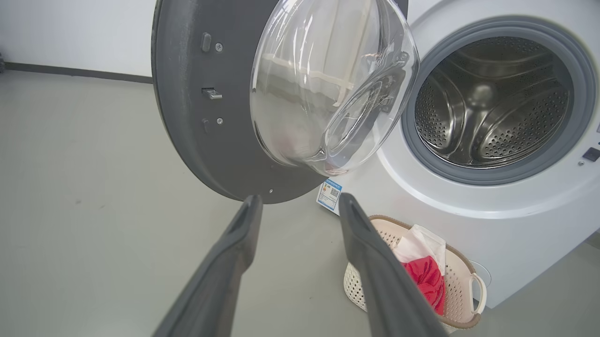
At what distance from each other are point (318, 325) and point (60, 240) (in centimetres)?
65.7

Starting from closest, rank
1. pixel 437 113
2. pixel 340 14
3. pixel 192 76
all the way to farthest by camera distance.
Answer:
pixel 192 76
pixel 340 14
pixel 437 113

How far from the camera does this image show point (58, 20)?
1.133 metres

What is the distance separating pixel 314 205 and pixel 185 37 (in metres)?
0.680

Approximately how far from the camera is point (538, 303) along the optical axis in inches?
24.68

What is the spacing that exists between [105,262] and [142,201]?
21.1 cm

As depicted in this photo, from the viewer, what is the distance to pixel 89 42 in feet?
3.984

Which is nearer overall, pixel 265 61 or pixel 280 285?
pixel 265 61

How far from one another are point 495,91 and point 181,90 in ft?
2.812

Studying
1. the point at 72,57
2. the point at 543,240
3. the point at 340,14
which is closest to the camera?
the point at 340,14

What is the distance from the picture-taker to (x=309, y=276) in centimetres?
58.4

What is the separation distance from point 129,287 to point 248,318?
0.890ft

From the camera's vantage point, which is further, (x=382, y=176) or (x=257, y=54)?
(x=382, y=176)

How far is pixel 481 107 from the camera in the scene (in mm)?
725

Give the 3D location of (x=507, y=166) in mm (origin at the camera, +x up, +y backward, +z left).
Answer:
(-9, -469, -444)

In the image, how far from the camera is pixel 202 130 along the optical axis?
0.262 m

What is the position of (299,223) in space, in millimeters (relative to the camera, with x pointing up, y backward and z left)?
(-197, -728, -2)

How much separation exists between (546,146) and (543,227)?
0.169 m

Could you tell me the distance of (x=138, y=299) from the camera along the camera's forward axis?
18.36 inches

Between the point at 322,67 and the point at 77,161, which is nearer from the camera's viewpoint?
the point at 322,67

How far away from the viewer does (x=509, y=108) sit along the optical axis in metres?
0.642

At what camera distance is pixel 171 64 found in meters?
0.216

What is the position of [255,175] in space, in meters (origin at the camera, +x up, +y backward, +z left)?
(-0.021, -0.363, 0.069)
